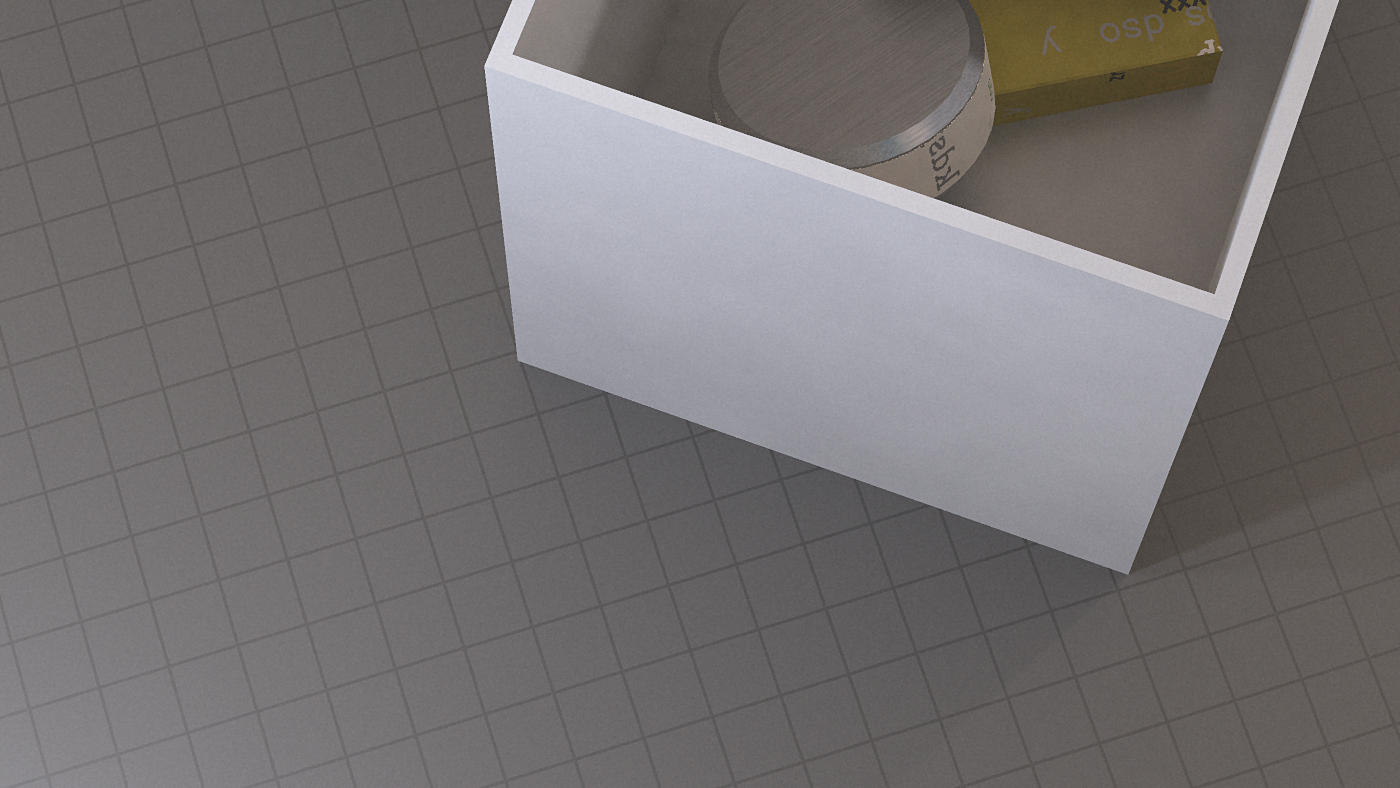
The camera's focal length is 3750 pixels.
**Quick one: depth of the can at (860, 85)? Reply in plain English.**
I'd estimate 1123 mm.

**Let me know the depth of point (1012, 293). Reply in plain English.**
Close to 973 mm.

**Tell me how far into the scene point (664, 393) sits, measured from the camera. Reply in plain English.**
Maybe 1146 mm.

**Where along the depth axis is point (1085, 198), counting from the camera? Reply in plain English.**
Close to 1184 mm.

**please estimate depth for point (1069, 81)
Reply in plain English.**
It's roughly 1170 mm from the lens.

